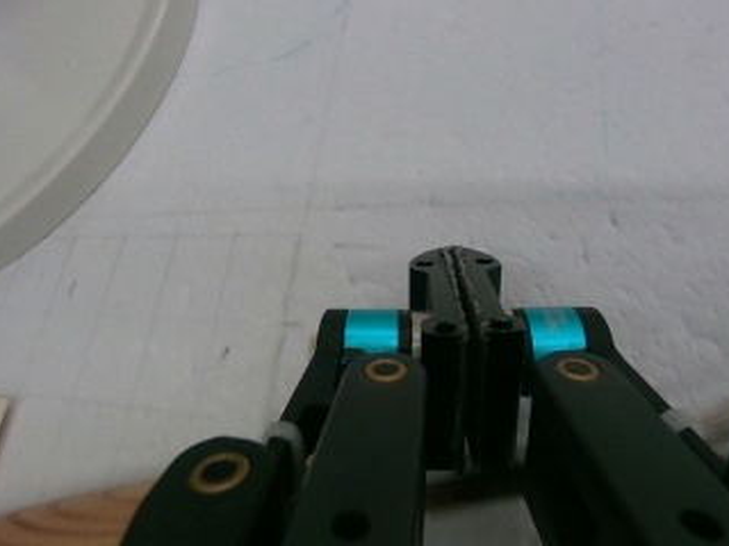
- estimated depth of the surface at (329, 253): 12cm
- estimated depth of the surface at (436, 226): 12cm
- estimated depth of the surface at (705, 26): 11cm
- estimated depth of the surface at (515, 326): 7cm
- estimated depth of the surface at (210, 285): 13cm
